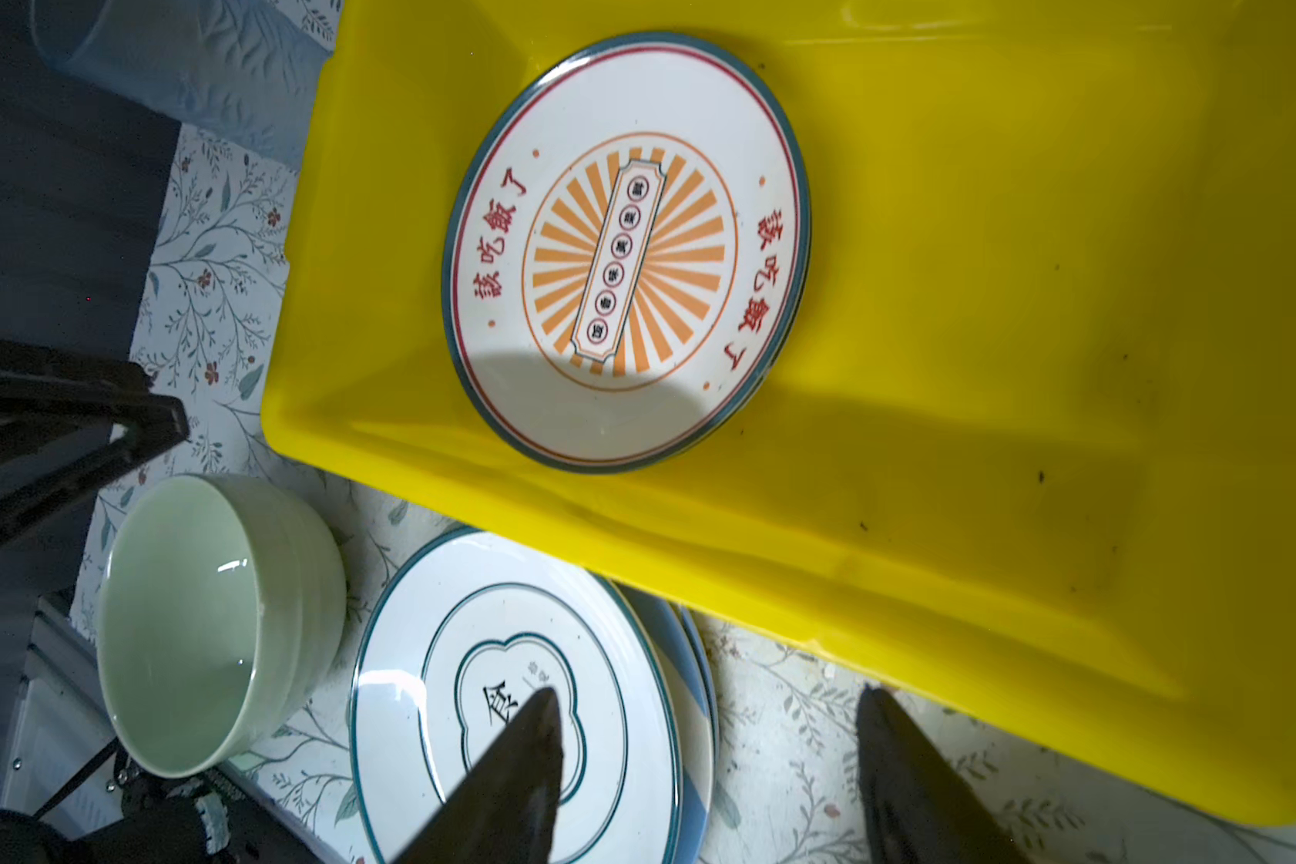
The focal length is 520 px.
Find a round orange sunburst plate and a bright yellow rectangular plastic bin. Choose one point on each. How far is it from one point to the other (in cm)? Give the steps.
Round orange sunburst plate: at (629, 233), depth ≈ 26.0 cm
Bright yellow rectangular plastic bin: at (1055, 489), depth ≈ 20.1 cm
Offset across the image ≈ 20.9 cm
Depth offset = 26.0 - 20.1 = 5.9 cm
Total distance = √(offset across the image² + depth offset²) = √(20.9² + 5.9²) = 21.7 cm
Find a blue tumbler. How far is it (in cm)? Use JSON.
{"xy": [177, 40], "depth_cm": 24.4}
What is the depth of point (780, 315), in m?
0.211
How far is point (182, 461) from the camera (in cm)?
41.7
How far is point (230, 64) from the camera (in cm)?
26.2
